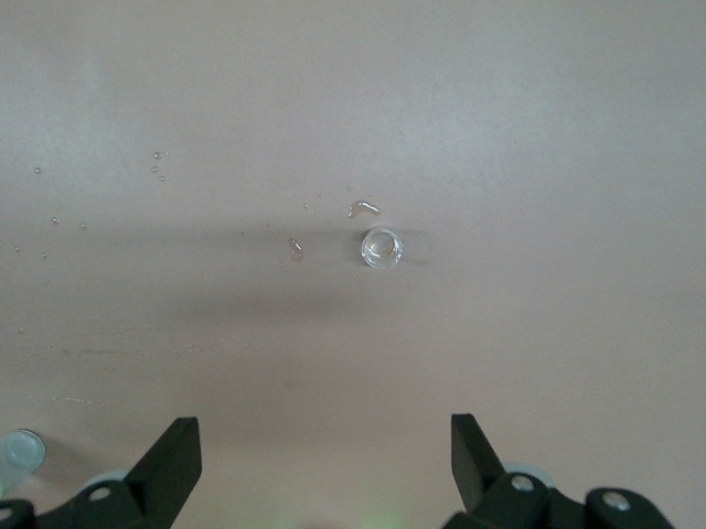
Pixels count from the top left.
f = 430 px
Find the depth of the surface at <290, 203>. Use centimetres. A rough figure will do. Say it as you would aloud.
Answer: fifty-nine centimetres
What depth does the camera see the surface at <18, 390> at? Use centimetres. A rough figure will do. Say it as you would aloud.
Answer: sixty-seven centimetres
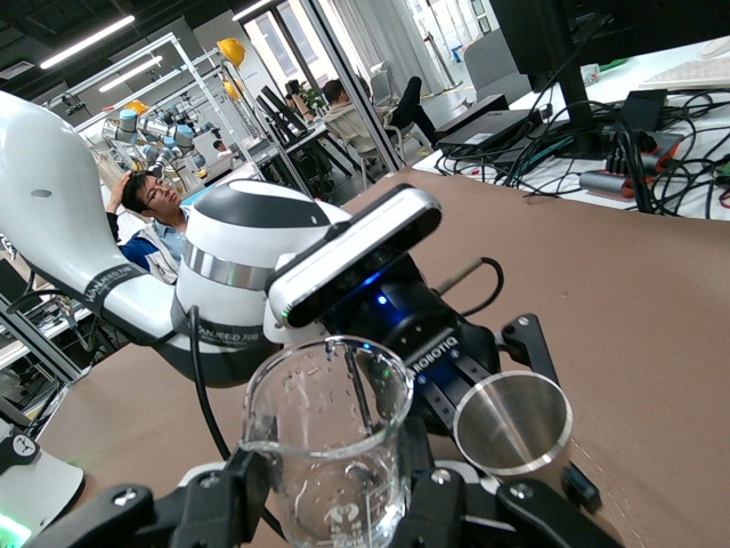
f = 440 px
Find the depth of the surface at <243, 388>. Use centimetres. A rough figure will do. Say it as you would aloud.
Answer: seventy-five centimetres
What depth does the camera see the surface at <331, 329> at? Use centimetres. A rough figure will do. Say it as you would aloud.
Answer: thirty centimetres
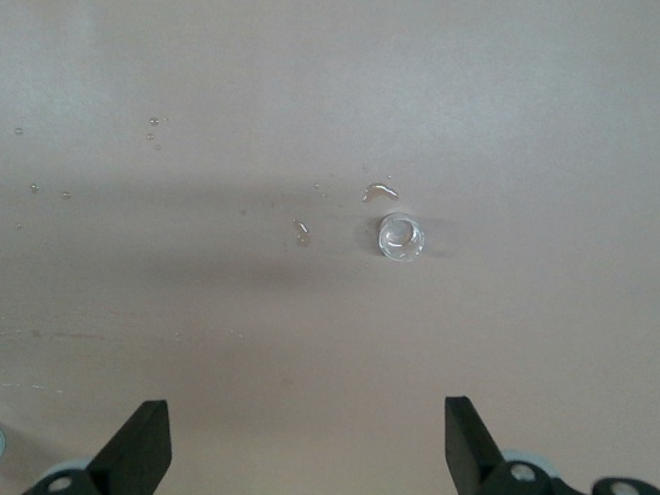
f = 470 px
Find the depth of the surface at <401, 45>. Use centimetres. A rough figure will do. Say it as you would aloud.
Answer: fifty-four centimetres
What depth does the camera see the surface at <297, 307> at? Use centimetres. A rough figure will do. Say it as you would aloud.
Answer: sixty-two centimetres
